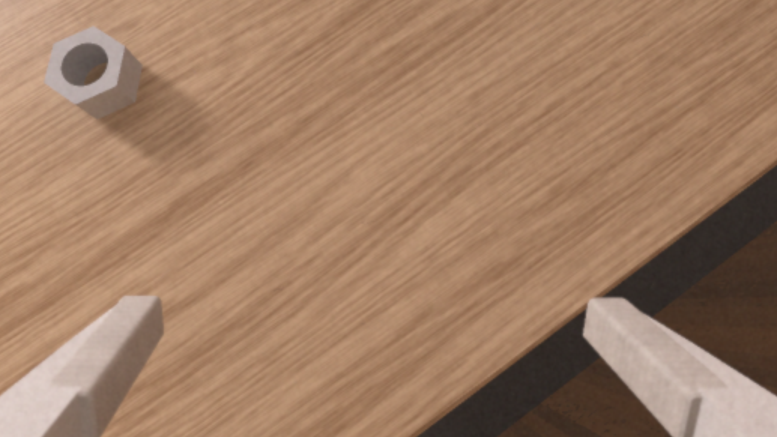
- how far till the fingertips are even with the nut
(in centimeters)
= 12
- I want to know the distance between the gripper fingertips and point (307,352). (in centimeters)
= 8
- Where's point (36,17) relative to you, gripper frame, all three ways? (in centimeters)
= 15 left, 8 up and 15 forward
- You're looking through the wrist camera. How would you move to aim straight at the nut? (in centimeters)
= 12 left and 6 up
